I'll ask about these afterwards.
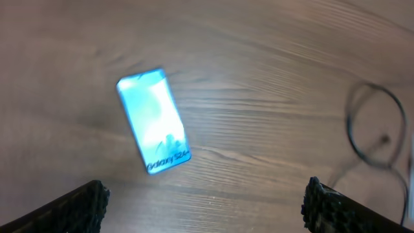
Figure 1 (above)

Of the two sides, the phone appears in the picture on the left.
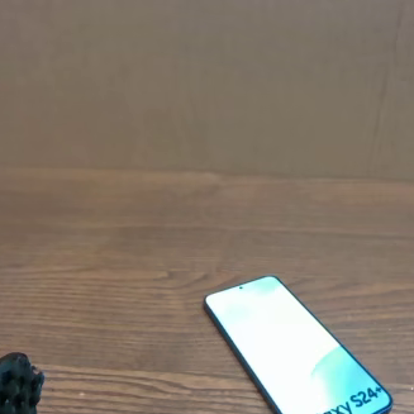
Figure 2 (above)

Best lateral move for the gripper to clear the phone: left.
